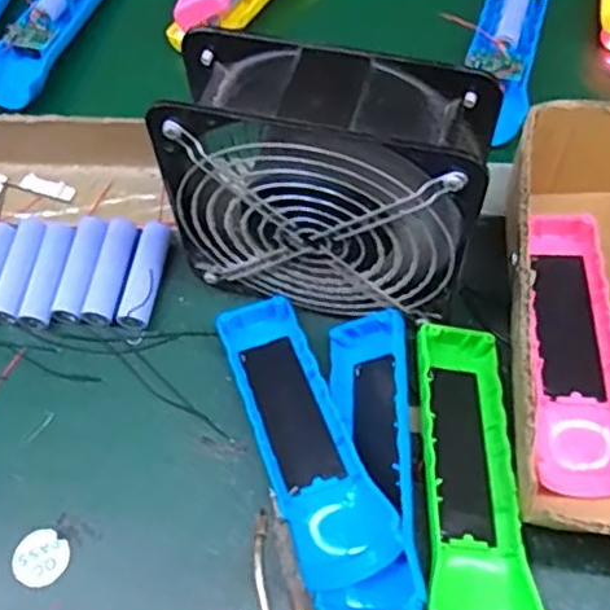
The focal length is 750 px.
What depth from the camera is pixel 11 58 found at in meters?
0.531

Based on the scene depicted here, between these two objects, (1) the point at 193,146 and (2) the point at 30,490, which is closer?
(1) the point at 193,146

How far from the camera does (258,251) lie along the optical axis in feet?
1.256

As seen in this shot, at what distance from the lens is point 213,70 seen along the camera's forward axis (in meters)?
0.344

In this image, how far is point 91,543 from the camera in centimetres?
37.7

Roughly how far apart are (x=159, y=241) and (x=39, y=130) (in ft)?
0.348

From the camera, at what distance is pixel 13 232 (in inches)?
18.06

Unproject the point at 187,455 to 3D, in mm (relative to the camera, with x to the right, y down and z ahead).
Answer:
(-62, 79, 394)

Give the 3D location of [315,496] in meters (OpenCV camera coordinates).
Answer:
(0.005, 0.092, 0.358)

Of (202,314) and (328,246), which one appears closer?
(328,246)

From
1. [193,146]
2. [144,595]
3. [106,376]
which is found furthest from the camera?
[106,376]

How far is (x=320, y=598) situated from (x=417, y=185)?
0.627 ft

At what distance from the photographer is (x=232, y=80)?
34.4 centimetres

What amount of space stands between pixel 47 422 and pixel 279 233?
0.554 ft

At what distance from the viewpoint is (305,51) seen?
0.323 meters

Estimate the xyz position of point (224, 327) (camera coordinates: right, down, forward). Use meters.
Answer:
(-0.044, 0.012, 0.411)

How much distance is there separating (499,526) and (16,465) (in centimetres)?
25.1

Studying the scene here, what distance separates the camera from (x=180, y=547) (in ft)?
1.225

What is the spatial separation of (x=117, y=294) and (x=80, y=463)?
0.098 m

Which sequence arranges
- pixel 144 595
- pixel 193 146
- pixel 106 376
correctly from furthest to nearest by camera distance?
1. pixel 106 376
2. pixel 144 595
3. pixel 193 146

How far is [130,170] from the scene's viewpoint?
1.590 feet

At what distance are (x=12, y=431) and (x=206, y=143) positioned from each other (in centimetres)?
20.0
